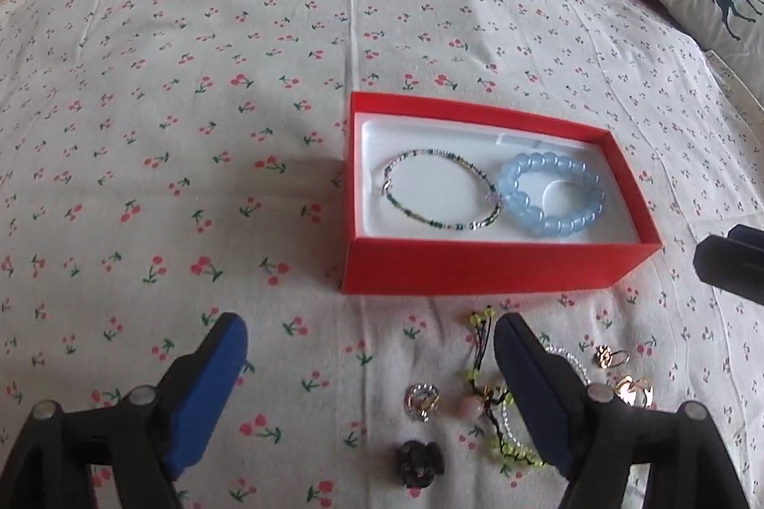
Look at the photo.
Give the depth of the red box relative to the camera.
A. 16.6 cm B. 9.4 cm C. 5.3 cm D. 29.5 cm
A
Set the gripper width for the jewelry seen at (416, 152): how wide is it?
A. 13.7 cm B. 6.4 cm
B
